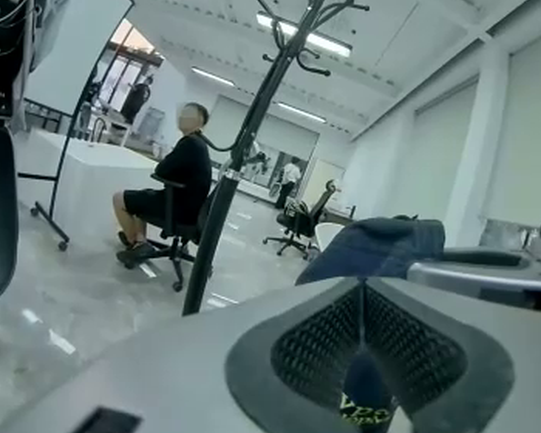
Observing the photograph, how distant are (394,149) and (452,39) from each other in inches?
66.81

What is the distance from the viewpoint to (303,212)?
10.903 feet

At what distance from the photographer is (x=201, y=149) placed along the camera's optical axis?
173.4 cm

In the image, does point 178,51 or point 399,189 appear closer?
point 399,189

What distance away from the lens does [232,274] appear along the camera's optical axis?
2.381 metres

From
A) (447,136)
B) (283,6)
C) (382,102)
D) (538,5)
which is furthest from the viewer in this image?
(382,102)

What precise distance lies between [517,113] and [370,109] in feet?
11.901

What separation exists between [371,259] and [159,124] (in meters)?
6.840

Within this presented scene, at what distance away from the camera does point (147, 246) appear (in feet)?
6.325

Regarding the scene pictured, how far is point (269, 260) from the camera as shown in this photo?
3.008 meters

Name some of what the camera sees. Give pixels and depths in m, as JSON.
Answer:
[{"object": "cap", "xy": [384, 238], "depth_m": 0.174}]

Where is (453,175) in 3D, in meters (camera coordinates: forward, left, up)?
(1.637, -1.615, 0.309)

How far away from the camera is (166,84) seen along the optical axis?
550.5 cm

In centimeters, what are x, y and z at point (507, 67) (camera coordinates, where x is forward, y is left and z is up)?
(91.7, -176.6, 111.5)

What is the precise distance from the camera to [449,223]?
1.338 m

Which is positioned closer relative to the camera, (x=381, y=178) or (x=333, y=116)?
(x=381, y=178)

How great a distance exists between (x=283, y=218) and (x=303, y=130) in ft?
7.859

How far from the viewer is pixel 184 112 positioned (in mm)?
1758
